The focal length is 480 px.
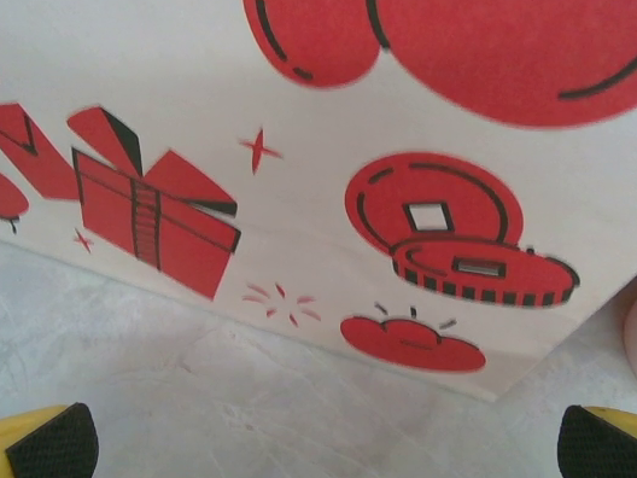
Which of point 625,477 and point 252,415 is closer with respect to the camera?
point 625,477

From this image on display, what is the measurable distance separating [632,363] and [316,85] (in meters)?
0.142

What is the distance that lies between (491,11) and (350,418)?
4.53 inches

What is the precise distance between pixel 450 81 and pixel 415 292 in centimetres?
5.6

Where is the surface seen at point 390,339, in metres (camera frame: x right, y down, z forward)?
(0.021, 0.029, 0.136)

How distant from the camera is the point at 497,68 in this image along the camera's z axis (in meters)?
0.070

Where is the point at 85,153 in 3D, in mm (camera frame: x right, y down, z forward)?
(-58, -21, 119)

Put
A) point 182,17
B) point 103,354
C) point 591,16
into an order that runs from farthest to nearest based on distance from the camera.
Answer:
point 103,354 > point 182,17 > point 591,16

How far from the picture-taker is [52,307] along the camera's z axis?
15.9cm

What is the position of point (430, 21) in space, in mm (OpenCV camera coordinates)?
(16, -31, 68)

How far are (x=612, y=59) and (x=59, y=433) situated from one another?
10.5 centimetres

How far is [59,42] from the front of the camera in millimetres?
94

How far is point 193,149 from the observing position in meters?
0.104

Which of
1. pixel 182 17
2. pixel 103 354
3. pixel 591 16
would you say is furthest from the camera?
pixel 103 354

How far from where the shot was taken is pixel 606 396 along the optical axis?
148 mm

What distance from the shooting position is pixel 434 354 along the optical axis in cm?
13.3

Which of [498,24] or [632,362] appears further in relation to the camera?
[632,362]

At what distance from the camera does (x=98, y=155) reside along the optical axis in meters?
0.117

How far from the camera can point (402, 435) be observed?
5.45 inches

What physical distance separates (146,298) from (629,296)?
0.568 ft

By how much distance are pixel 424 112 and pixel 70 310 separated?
136mm

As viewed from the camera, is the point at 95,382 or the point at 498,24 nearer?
the point at 498,24

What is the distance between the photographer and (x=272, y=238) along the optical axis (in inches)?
4.67
